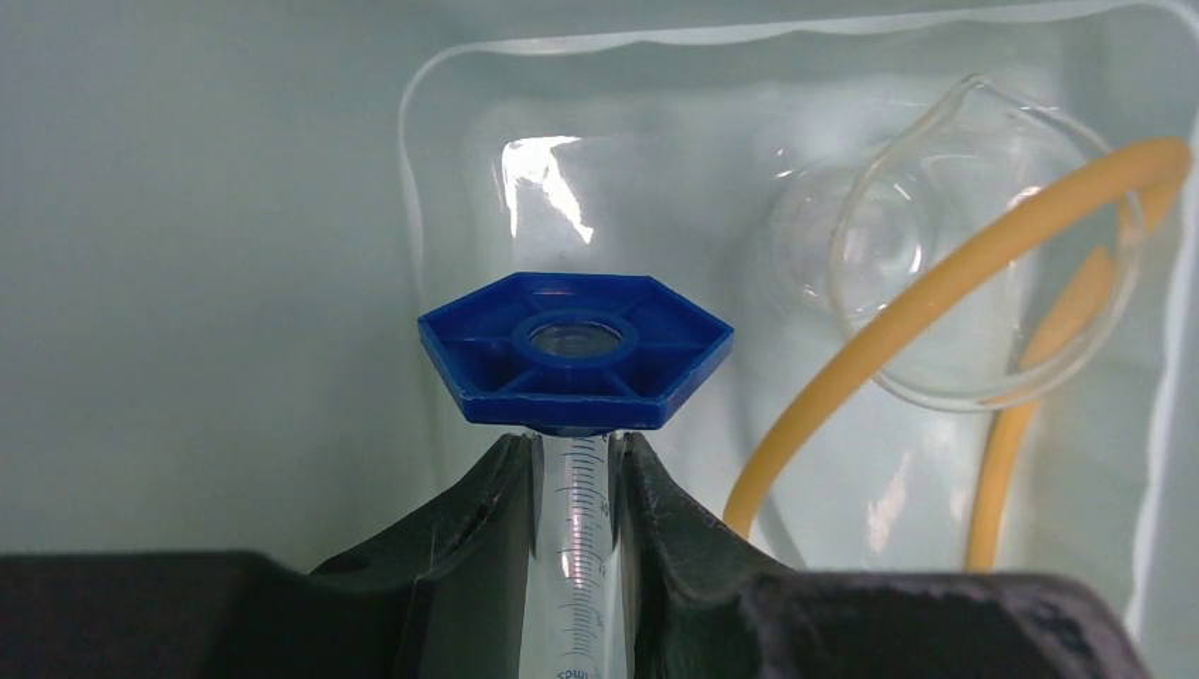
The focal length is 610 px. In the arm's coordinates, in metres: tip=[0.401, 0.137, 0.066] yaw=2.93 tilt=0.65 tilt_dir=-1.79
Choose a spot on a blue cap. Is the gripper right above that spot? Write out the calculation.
Blue cap: at (571, 354)
Where the gripper would land: (576, 448)
Gap right in the image: about 0.001 m
Gap up in the image: about 0.030 m
Image right, in the arm's axes = (cos(yaw), sin(yaw)) = (cos(2.93), sin(2.93)) = (-0.978, 0.210)
Image up, in the arm's axes = (-sin(yaw), cos(yaw)) = (-0.210, -0.978)
Move = gap right * image right + gap up * image up = 0.001 * (-0.978, 0.210) + 0.030 * (-0.210, -0.978) = (-0.007, -0.029) m
Goal = tip + move = (0.401, 0.137) + (-0.007, -0.029) = (0.394, 0.108) m
Distance to move = sqrt((-0.007)^2 + (-0.029)^2) = 0.030 m
Lined up (within 0.02 m)? 0.030 >= 0.02, so no
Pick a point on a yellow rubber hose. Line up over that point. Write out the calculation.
Yellow rubber hose: at (875, 345)
Where the gripper would land: (576, 448)
Gap right in the image: about 0.079 m
Gap up in the image: about 0.022 m
Image right, in the arm's axes = (cos(yaw), sin(yaw)) = (cos(2.93), sin(2.93)) = (-0.978, 0.210)
Image up, in the arm's axes = (-sin(yaw), cos(yaw)) = (-0.210, -0.978)
Move = gap right * image right + gap up * image up = 0.079 * (-0.978, 0.210) + 0.022 * (-0.210, -0.978) = (-0.082, -0.005) m
Goal = tip + move = (0.401, 0.137) + (-0.082, -0.005) = (0.319, 0.132) m
Distance to move = sqrt((-0.082)^2 + (-0.005)^2) = 0.082 m
Lined up before moving (within 0.02 m)? 0.082 >= 0.02, so no
